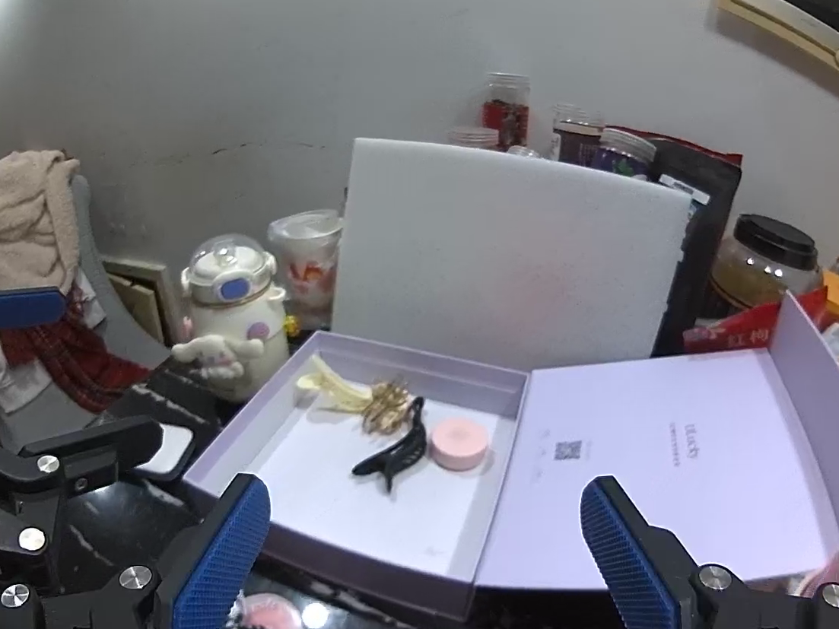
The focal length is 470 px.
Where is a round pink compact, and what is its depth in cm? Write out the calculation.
Position in the image: (458, 443)
Opposite edges: (429, 444), (488, 444)
Size in the image = 488 - 429 = 59 px
Physical size ~ 5.1 cm
Distance from the camera = focal length * physical size / size in the image = 470 * 5.1 / 59 = 40.6 cm
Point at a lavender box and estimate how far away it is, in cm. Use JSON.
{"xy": [754, 454], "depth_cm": 24.7}
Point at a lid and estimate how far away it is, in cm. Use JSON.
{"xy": [230, 268], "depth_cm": 38.5}
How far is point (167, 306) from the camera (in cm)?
101.9
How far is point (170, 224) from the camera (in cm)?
89.5
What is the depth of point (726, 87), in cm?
41.9
